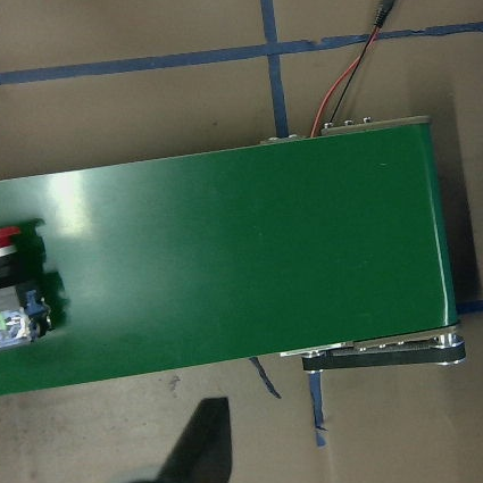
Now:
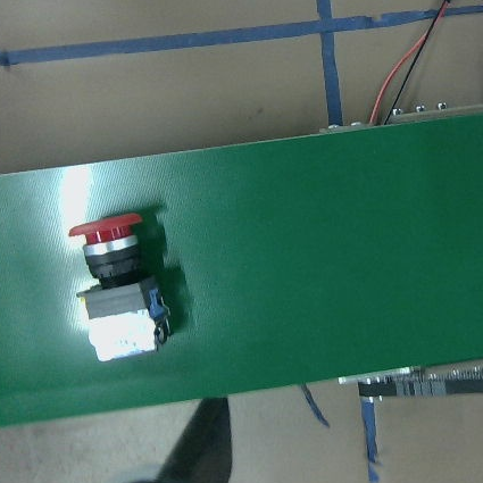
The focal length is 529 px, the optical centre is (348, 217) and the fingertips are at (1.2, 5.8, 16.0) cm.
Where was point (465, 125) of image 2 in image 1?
[386, 137]
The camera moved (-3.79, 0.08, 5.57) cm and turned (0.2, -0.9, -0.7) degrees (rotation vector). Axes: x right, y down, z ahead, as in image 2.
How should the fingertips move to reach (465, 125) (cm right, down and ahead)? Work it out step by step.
In image 1: (386, 137)
Lens distortion: small
Without the rotation = (386, 137) rotated by (-0.2, 0.9, 0.7) degrees = (395, 139)
Parallax in x = 395 - 465 = -70 px
Pixels from centre = 395 - 348 = 47 px
Depth = (focal length * move right - pixels from centre * move ahead) / parallax = (529 * (-3.79) - 47 * 5.57) / (-70) = (-2004.91 - 261.79) / (-70) = -2266.7 / (-70) = 32.4 cm
Right of the camera = (x - centre x) * depth / focal length = (465 - 348) * 32.4 / 529 = 7.2 cm
Down from the camera = (y - centre y) * depth / focal length = (125 - 217) * 32.4 / 529 = -5.6 cm
Offset = (right, down, depth) - fingertips = (7.2, -5.6, 32.4) - (1.2, 5.8, 16.0) = (6.0, -11.4, 16.4) cm
Would the fingertips close on that exact spot? no
